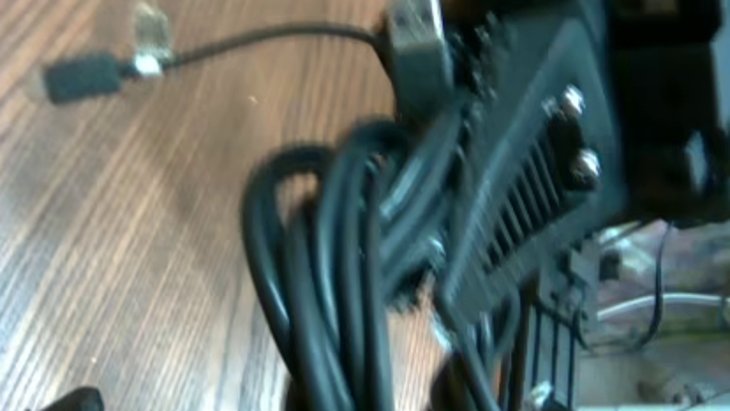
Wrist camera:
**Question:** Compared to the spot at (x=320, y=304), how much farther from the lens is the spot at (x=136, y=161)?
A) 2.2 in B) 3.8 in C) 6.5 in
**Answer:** C)

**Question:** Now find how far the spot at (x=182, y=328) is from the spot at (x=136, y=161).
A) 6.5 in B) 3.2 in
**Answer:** B)

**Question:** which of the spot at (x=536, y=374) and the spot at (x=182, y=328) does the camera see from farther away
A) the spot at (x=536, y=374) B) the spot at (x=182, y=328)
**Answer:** A)

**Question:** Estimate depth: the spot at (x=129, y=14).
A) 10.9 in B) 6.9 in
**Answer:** A)

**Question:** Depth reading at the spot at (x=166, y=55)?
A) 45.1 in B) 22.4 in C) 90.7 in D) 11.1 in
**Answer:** D)

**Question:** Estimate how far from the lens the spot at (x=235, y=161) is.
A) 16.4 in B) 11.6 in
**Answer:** B)

